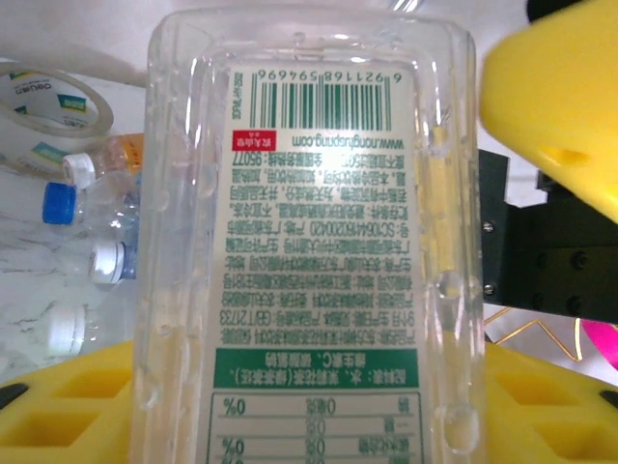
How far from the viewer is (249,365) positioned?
2.15 inches

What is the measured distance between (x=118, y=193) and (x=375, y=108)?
0.992 feet

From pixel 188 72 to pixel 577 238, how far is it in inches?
5.38

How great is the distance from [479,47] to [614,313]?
2.028 feet

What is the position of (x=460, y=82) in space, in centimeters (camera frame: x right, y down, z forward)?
(2.5, -2.4, 6.2)

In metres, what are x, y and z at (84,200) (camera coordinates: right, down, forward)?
(-0.193, -0.026, 0.325)

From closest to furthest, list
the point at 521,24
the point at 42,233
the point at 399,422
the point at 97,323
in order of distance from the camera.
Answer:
the point at 399,422 → the point at 97,323 → the point at 42,233 → the point at 521,24

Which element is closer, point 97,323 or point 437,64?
point 437,64

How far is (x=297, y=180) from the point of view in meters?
0.061

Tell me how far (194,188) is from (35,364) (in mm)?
256

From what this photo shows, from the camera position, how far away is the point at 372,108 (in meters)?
0.062

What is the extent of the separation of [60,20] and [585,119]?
524 mm

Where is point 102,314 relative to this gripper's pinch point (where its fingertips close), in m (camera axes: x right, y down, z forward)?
(-0.157, 0.035, 0.191)

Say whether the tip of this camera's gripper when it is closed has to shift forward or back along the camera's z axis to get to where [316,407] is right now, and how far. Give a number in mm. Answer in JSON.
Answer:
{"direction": "back", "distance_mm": 42}

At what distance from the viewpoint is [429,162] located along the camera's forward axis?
0.200 ft

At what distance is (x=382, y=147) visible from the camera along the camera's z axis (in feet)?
0.201

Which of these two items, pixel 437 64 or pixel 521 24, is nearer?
pixel 437 64

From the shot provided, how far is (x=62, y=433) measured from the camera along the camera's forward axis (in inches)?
2.40

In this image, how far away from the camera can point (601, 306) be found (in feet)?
0.389

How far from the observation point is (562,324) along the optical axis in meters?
0.518

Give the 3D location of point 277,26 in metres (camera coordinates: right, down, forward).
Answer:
(-0.005, -0.034, 0.063)

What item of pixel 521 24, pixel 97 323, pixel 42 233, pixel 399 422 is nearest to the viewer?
pixel 399 422

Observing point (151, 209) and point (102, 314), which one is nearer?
point (151, 209)

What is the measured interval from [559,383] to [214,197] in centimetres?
6.8

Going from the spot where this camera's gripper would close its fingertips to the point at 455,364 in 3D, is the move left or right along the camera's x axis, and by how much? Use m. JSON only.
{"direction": "right", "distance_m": 0.021}

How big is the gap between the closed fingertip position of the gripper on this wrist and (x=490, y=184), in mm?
114

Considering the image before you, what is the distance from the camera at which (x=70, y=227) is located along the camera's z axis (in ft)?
1.040
